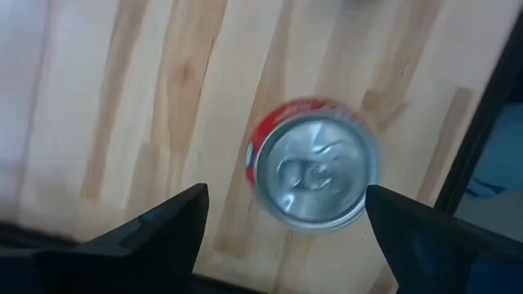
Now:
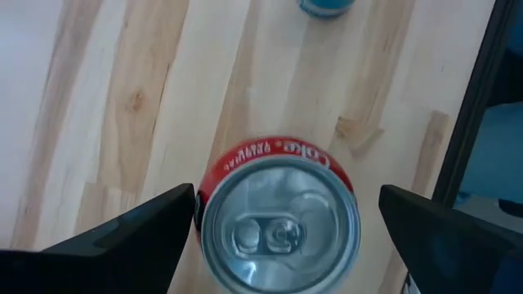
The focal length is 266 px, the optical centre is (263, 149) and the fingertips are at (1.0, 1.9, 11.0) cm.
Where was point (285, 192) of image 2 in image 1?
[321, 141]
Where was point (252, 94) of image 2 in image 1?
[287, 68]
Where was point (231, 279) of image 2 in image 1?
[276, 208]
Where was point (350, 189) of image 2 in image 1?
[375, 141]
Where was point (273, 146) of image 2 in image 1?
[314, 105]
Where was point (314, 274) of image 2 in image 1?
[338, 207]
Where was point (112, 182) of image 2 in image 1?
[163, 143]
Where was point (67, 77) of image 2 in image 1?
[125, 51]
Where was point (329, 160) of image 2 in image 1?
[360, 117]
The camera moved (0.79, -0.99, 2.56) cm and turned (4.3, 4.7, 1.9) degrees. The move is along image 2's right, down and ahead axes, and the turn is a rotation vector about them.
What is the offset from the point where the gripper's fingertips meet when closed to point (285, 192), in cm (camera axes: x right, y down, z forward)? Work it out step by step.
Match in image 1: (321, 141)
Lens distortion: small
With the camera's turn undone = (321, 141) rotated by (-4.3, -4.7, -1.9) degrees = (299, 159)
Disparity in y = 159 - 192 = -33 px
Pixels from centre = 159 - 149 = 10 px
Depth = (focal length * move down - pixels from centre * move ahead) / disparity = (266 * (-0.99) - 10 * 2.56) / (-33) = (-263.34 - 25.6) / (-33) = -288.94 / (-33) = 8.8 cm
Right of the camera = (x - centre x) * depth / focal length = (285 - 263) * 8.8 / 266 = 0.7 cm
Down from the camera = (y - centre y) * depth / focal length = (192 - 149) * 8.8 / 266 = 1.4 cm
Offset = (right, down, depth) - fingertips = (0.7, 1.4, 8.8) - (1.0, 1.9, 11.0) = (-0.3, -0.5, -2.2) cm
Between the fingers? maybe
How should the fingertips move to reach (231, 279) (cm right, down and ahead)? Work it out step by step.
Match in image 1: (276, 208)
Lens distortion: small
With the camera's turn undone = (276, 208) rotated by (-4.3, -4.7, -1.9) degrees = (257, 229)
Disparity in y = 229 - 279 = -50 px
Pixels from centre = 229 - 149 = 80 px
Depth = (focal length * move down - pixels from centre * move ahead) / disparity = (266 * (-0.99) - 80 * 2.56) / (-50) = (-263.34 - 204.8) / (-50) = -468.14 / (-50) = 9.4 cm
Right of the camera = (x - centre x) * depth / focal length = (231 - 263) * 9.4 / 266 = -1.1 cm
Down from the camera = (y - centre y) * depth / focal length = (279 - 149) * 9.4 / 266 = 4.6 cm
Offset = (right, down, depth) - fingertips = (-1.1, 4.6, 9.4) - (1.0, 1.9, 11.0) = (-2.1, 2.7, -1.6) cm
Between the fingers? no
